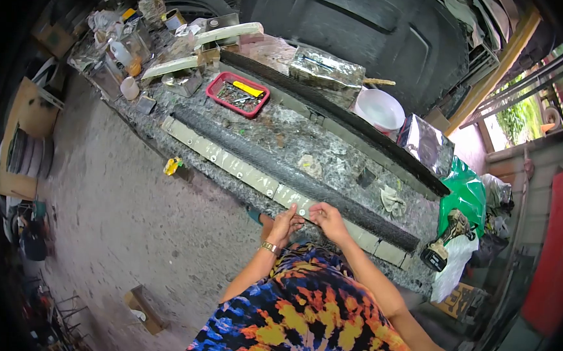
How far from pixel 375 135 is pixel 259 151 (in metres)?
0.382

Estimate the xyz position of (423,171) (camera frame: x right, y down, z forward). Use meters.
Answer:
(0.481, -0.014, 0.547)

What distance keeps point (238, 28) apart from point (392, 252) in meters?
1.050

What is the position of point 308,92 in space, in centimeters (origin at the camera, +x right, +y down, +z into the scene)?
(8.5, -27.2, 60.3)

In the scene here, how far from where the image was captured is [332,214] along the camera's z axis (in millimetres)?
476

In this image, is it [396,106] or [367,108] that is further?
[367,108]

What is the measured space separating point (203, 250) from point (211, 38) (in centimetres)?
138.9

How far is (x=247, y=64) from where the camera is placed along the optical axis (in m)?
0.654

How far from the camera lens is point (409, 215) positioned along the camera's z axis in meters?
0.625

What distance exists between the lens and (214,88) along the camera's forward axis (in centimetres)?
71.0

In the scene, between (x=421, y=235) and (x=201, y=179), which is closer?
(x=421, y=235)

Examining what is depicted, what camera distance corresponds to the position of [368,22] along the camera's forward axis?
94.2 cm

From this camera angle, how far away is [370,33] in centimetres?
101.4

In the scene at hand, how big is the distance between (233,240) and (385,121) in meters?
1.244

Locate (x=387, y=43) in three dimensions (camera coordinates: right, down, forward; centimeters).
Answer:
(71.8, -92.8, 100.2)

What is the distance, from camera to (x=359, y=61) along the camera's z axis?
1213 mm

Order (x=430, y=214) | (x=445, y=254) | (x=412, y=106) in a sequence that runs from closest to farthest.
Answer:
(x=445, y=254), (x=430, y=214), (x=412, y=106)

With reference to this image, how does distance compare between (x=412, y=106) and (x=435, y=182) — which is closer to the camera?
(x=435, y=182)

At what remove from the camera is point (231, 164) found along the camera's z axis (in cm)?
60.4

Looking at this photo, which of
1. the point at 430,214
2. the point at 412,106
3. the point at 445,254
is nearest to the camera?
the point at 445,254

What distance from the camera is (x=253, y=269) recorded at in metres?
0.439

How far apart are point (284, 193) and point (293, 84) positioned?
0.361 meters

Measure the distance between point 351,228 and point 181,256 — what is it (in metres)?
1.367
